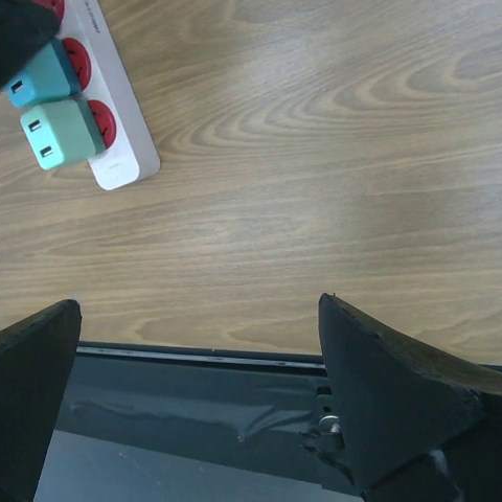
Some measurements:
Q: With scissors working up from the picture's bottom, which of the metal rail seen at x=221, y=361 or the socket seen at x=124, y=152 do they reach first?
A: the metal rail
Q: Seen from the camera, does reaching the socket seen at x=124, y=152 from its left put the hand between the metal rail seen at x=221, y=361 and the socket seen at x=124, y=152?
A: no
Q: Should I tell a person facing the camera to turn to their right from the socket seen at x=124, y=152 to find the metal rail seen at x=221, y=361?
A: no
